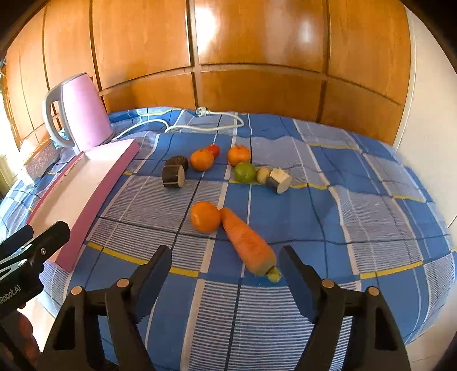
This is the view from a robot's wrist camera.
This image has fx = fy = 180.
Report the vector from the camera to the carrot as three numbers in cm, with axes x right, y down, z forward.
(2.7, 4.8, 15.3)
